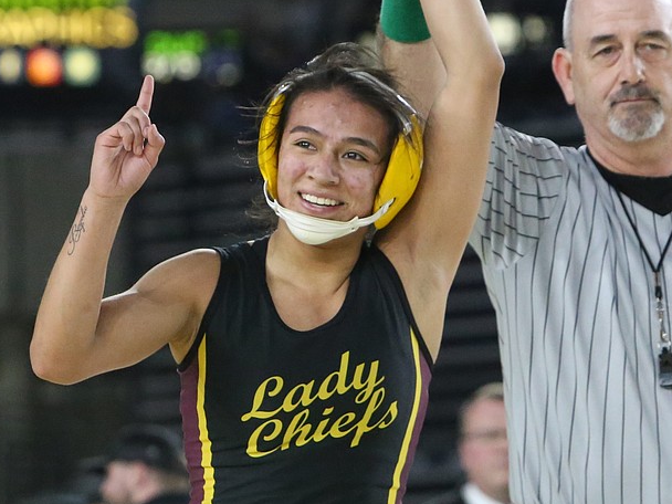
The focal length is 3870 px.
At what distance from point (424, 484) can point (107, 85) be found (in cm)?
536

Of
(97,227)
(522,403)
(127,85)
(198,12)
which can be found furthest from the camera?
(198,12)

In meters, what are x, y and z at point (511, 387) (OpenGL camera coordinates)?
(0.32, -0.24, -7.00)

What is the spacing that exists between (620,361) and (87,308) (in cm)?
163

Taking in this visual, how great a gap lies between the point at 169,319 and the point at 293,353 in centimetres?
19

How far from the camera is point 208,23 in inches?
1516

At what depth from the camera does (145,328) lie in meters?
5.60

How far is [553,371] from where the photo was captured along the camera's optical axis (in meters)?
6.87

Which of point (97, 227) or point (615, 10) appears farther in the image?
point (615, 10)

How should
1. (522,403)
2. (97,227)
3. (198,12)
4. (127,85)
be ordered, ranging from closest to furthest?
(97,227) < (522,403) < (127,85) < (198,12)

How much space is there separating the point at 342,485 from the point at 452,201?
25.4 inches

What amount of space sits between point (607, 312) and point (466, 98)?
926 mm

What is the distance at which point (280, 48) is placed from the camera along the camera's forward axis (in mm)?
28452

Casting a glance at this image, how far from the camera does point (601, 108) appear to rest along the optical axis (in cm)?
712

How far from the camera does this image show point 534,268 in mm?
7028

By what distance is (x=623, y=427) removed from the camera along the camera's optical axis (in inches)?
266

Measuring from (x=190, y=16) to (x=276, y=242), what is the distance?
109 ft

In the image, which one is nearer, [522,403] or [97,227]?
[97,227]

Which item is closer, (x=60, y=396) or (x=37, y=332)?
(x=37, y=332)

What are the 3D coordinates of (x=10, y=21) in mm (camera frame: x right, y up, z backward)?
(-2147, 1521, -25616)

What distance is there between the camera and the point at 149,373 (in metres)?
25.5

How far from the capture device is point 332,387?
5.65 m

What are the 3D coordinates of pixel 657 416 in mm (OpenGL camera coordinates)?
(561, -287, -6755)
